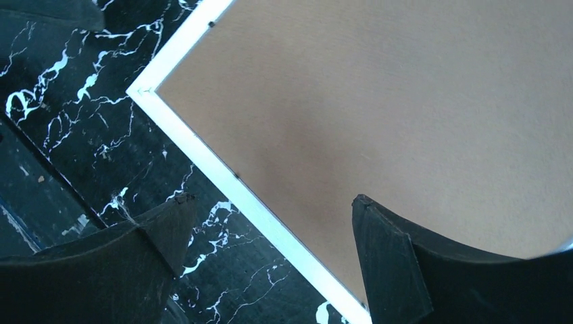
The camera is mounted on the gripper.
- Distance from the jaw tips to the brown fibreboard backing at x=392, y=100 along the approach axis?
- 0.097 metres
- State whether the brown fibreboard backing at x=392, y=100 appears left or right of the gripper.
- right
